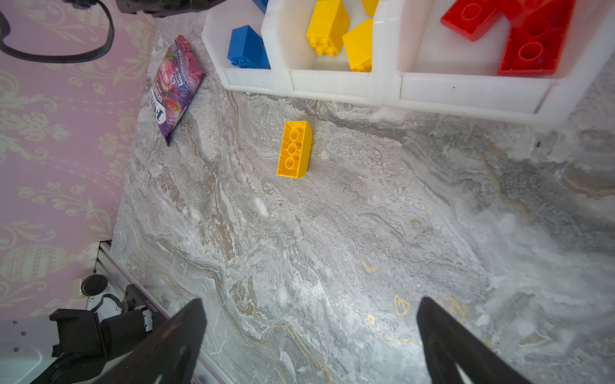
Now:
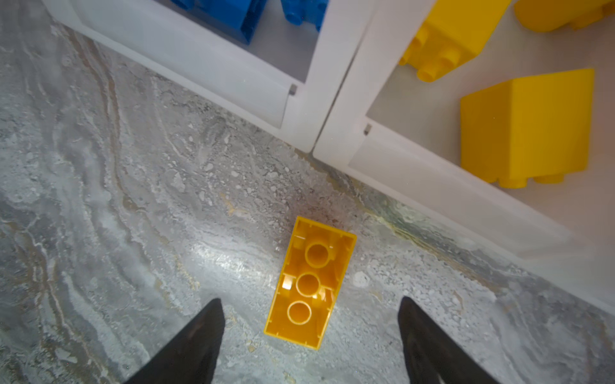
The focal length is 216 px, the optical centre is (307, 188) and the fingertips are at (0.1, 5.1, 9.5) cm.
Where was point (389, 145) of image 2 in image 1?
[302, 75]
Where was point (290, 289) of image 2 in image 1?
[286, 154]
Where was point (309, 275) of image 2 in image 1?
[292, 145]
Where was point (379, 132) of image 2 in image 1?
[294, 71]
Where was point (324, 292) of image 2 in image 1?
[298, 152]
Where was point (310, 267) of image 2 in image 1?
[292, 141]
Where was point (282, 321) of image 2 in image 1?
[283, 168]
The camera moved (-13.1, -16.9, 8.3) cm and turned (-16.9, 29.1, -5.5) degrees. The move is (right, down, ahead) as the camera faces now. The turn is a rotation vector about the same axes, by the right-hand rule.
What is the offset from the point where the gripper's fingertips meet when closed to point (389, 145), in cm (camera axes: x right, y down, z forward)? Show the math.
In image 1: (302, 75)
Lens distortion: small
Corrected for the turn = (302, 75) rotated by (16.9, -29.1, 5.5) degrees = (182, -63)
Parallax in y = -63 - 145 = -208 px
Pixels from centre = -63 - 188 = -251 px
Depth = (focal length · move down - pixels from centre · move ahead) / parallax = (216 · (-16.9) - (-251) · 8.3) / (-208) = (-3650.4 - (-2083.3)) / (-208) = -1567.1 / (-208) = 7.5 cm
Right of the camera = (x - centre x) · depth / focal length = (389 - 307) · 7.5 / 216 = 2.8 cm
Down from the camera = (y - centre y) · depth / focal length = (145 - 188) · 7.5 / 216 = -1.5 cm
Offset = (right, down, depth) - fingertips = (2.8, -1.5, 7.5) - (0.1, 5.1, 9.5) = (2.7, -6.6, -2.0) cm
Is that point where the fingertips would close? no
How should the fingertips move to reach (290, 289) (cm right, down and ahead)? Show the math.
In image 1: (286, 154)
Lens distortion: small
Corrected for the turn = (286, 154) rotated by (16.9, -29.1, 5.5) degrees = (155, 57)
Parallax in y = 57 - 289 = -232 px
Pixels from centre = 57 - 188 = -131 px
Depth = (focal length · move down - pixels from centre · move ahead) / parallax = (216 · (-16.9) - (-131) · 8.3) / (-232) = (-3650.4 - (-1087.3)) / (-232) = -2563.1 / (-232) = 11.0 cm
Right of the camera ≈ -0.9 cm
Down from the camera ≈ 4.8 cm
Offset = (right, down, depth) - fingertips = (-0.9, 4.8, 11.0) - (0.1, 5.1, 9.5) = (-1.0, -0.3, 1.5) cm
Is that point where the fingertips would close? maybe
